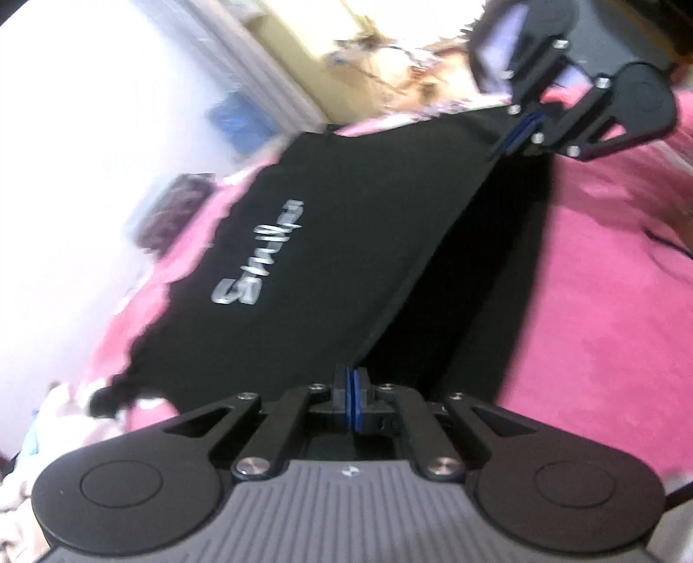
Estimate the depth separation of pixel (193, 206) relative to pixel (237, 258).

34.1 cm

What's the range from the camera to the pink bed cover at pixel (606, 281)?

15.6 cm

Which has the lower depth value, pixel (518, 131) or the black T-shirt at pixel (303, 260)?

pixel (518, 131)

